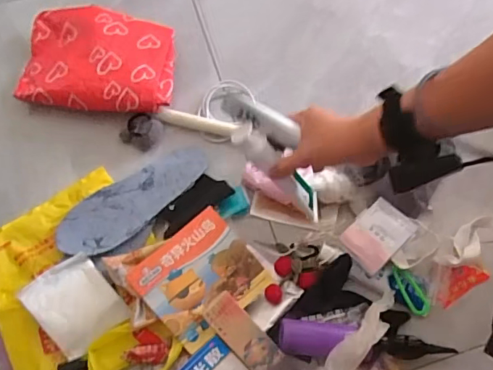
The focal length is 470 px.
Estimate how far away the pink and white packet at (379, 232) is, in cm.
66.9
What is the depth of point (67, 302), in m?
0.625
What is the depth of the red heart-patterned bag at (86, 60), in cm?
77.2
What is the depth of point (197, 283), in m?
0.623
